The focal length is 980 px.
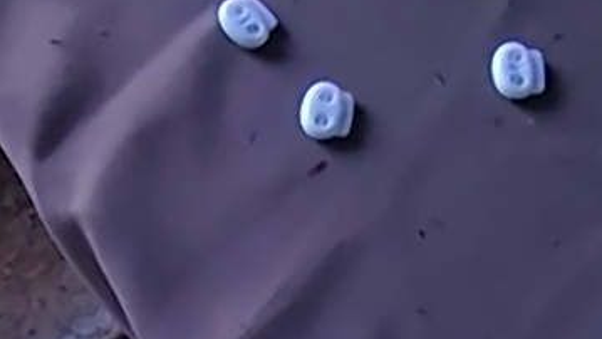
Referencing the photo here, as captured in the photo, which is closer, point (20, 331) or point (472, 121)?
point (472, 121)

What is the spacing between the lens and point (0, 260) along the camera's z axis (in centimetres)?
83.8

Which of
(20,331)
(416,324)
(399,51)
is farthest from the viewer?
(20,331)

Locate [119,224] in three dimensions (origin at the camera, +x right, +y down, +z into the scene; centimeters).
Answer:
(-6.5, 1.9, 34.5)

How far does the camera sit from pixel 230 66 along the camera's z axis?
1.225 feet

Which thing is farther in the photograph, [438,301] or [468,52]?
[468,52]

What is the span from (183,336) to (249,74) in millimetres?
103

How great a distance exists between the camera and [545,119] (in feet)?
1.245

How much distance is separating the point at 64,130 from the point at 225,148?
0.199ft

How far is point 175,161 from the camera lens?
356mm

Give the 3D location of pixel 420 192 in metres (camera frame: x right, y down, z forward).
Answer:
(0.043, 0.008, 0.364)

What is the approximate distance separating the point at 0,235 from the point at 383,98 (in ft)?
1.849

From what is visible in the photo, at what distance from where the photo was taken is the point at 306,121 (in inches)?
14.44

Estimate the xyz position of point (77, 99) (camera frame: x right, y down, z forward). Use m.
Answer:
(-0.084, -0.026, 0.363)

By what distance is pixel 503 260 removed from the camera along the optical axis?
356 mm

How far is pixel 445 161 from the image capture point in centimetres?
36.9

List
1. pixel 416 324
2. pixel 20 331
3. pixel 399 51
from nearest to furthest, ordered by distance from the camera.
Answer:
pixel 416 324, pixel 399 51, pixel 20 331

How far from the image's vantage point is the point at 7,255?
0.842 metres

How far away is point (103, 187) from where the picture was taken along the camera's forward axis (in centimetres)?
35.1

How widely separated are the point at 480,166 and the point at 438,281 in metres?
0.047

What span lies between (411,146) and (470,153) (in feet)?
0.071

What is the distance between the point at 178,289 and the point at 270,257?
0.115 feet
